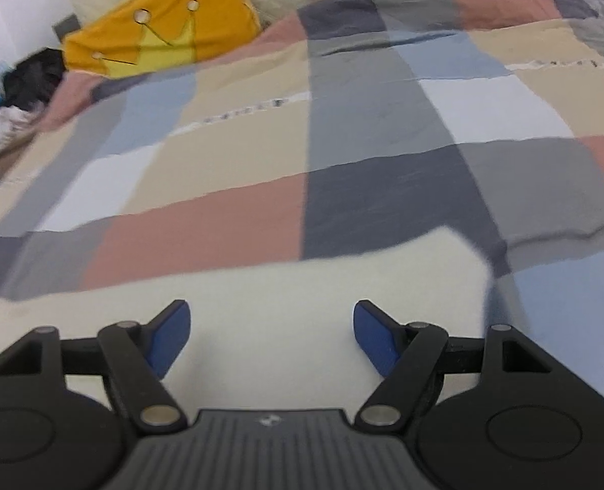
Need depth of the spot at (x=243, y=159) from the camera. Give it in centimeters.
45.7 cm
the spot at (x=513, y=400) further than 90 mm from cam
no
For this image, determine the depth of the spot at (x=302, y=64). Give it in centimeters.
65.3 cm
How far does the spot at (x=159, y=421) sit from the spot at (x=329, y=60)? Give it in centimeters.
69.9 cm
